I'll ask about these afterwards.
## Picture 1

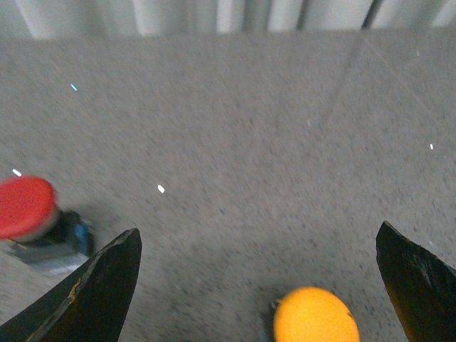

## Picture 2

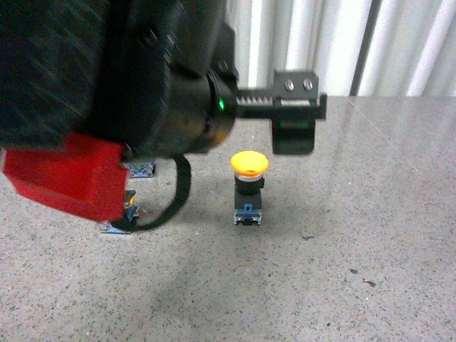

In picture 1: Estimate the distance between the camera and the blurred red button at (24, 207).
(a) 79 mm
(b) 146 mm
(b)
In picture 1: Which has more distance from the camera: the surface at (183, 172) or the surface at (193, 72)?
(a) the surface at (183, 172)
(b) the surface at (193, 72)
(b)
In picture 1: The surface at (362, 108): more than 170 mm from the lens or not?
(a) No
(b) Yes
(b)
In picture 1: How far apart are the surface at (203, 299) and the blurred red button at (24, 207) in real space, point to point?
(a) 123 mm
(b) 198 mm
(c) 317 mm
(a)
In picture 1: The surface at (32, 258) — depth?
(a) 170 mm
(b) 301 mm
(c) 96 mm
(a)
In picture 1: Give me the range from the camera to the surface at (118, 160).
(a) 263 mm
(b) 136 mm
(a)
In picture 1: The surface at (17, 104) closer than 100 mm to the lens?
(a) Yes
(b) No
(b)
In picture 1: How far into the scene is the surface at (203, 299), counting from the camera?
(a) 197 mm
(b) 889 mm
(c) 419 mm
(a)
